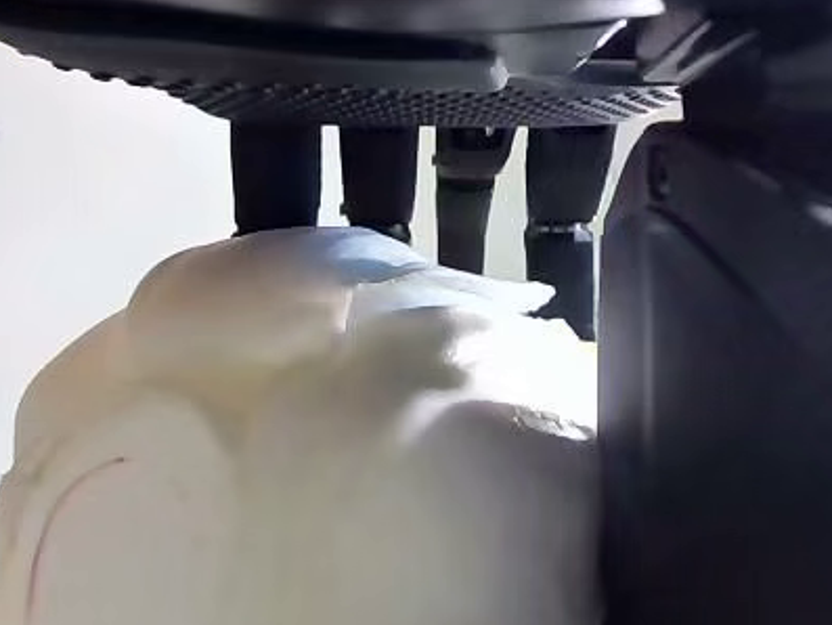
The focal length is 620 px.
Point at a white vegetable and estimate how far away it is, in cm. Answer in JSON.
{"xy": [300, 483], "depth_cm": 6.6}
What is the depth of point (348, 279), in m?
0.087
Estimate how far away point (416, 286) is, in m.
0.087
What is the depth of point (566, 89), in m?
0.075
